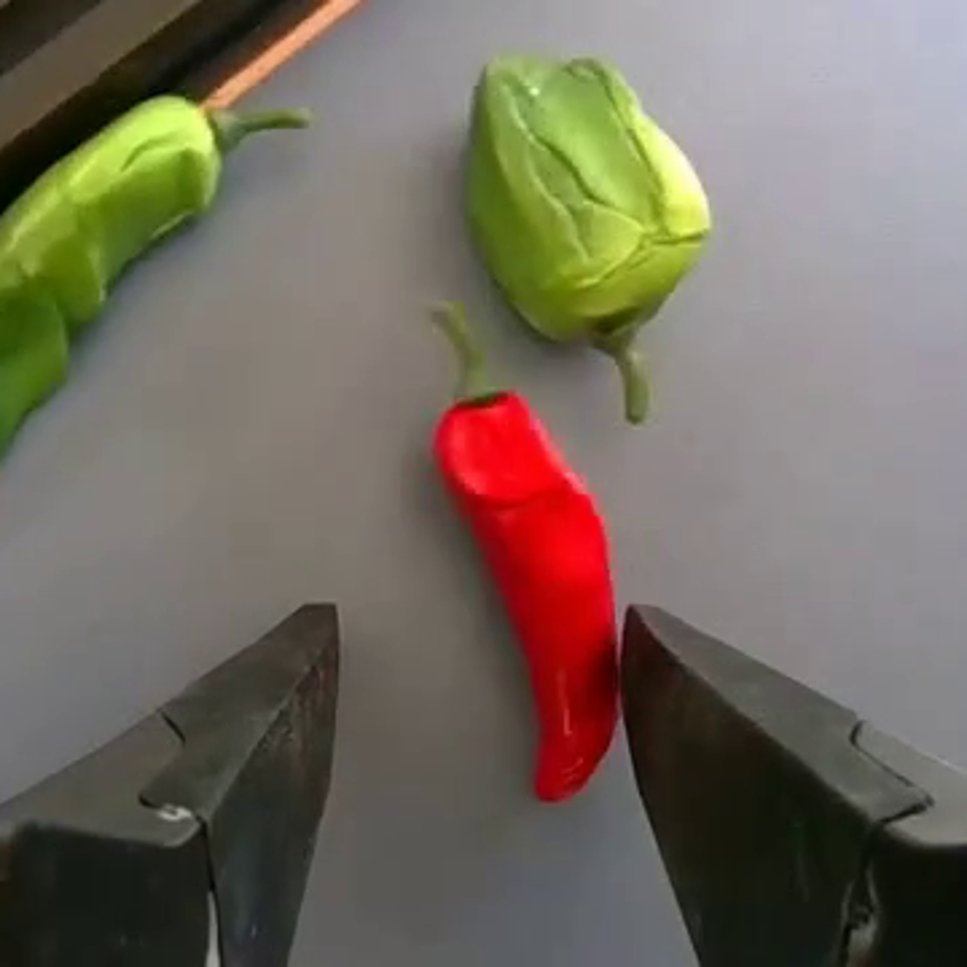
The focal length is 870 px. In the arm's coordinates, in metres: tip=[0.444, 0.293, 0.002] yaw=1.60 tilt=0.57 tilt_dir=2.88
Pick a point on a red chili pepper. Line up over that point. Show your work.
Red chili pepper: pixel (527, 584)
Where the gripper would land: (475, 645)
Error right in the image ≈ 0.004 m
Error up in the image ≈ 0.008 m
Image right, in the arm's axes = (cos(yaw), sin(yaw)) = (cos(1.60), sin(1.60)) = (-0.029, 1.000)
Image up, in the arm's axes = (-sin(yaw), cos(yaw)) = (-1.000, -0.029)
Move = error right × image right + error up × image up = 0.004 × (-0.029, 1.000) + 0.008 × (-1.000, -0.029) = (-0.008, 0.004) m
Target = tip + move = (0.444, 0.293) + (-0.008, 0.004) = (0.436, 0.297) m
Distance to move = √((-0.008)² + 0.004²) = 0.009 m
Lined up before moving (within 0.02 m)? 0.009 < 0.02, so yes
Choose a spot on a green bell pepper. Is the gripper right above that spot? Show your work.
Green bell pepper: pixel (584, 200)
Where the gripper would land: (475, 645)
Error right in the image ≈ 0.010 m
Error up in the image ≈ 0.055 m
Image right, in the arm's axes = (cos(yaw), sin(yaw)) = (cos(1.60), sin(1.60)) = (-0.029, 1.000)
Image up, in the arm's axes = (-sin(yaw), cos(yaw)) = (-1.000, -0.029)
Move = error right × image right + error up × image up = 0.010 × (-0.029, 1.000) + 0.055 × (-1.000, -0.029) = (-0.055, 0.008) m
Target = tip + move = (0.444, 0.293) + (-0.055, 0.008) = (0.389, 0.301) m
Distance to move = √((-0.055)² + 0.008²) = 0.056 m
Lined up (within 0.02 m)? 0.056 ≥ 0.02, so no
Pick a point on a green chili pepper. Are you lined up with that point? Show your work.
Green chili pepper: pixel (57, 261)
Where the gripper would land: (475, 645)
Error right in the image ≈ -0.054 m
Error up in the image ≈ 0.044 m
Image right, in the arm's axes = (cos(yaw), sin(yaw)) = (cos(1.60), sin(1.60)) = (-0.029, 1.000)
Image up, in the arm's axes = (-sin(yaw), cos(yaw)) = (-1.000, -0.029)
Move = error right × image right + error up × image up = -0.054 × (-0.029, 1.000) + 0.044 × (-1.000, -0.029) = (-0.042, -0.055) m
Target = tip + move = (0.444, 0.293) + (-0.042, -0.055) = (0.402, 0.238) m
Distance to move = √((-0.042)² + (-0.055)²) = 0.069 m
Lined up (within 0.02 m)? 0.069 ≥ 0.02, so no
